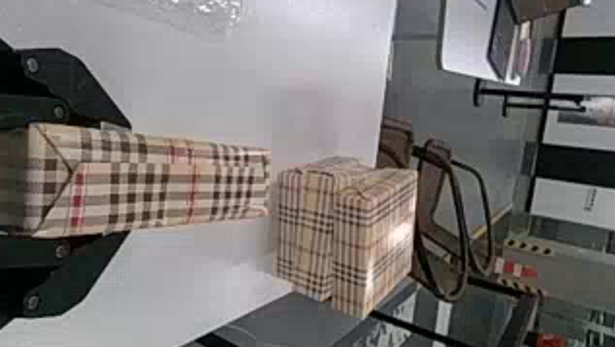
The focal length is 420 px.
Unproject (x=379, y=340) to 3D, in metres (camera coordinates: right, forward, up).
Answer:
(0.510, 2.996, -1.192)

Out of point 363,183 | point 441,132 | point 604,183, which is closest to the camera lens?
point 363,183

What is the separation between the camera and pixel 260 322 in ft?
5.916

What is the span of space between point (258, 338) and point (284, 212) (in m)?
1.601

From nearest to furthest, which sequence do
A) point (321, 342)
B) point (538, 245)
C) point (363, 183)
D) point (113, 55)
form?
1. point (113, 55)
2. point (363, 183)
3. point (321, 342)
4. point (538, 245)

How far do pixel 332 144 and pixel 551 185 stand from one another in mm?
9583

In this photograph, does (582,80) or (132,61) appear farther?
(582,80)

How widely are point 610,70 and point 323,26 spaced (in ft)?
31.623

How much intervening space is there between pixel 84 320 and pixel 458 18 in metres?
1.082

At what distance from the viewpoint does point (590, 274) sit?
6458 mm

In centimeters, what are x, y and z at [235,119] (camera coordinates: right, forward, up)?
(-5.4, 31.5, 4.1)

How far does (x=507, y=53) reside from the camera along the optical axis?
1571mm

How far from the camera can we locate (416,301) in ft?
12.038

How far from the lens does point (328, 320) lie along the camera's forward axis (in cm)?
232.3

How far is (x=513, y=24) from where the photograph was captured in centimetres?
155.7

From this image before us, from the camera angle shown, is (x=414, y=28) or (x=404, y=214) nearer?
(x=404, y=214)

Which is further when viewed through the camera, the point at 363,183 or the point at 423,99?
the point at 423,99

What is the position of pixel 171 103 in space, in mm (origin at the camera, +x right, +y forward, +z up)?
(-86, 264, 44)

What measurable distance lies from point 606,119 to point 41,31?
982.5 centimetres

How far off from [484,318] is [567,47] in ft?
18.588

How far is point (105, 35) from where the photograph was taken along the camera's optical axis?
22.2 cm

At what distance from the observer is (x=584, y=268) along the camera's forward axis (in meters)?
6.506

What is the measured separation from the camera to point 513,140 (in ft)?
21.944
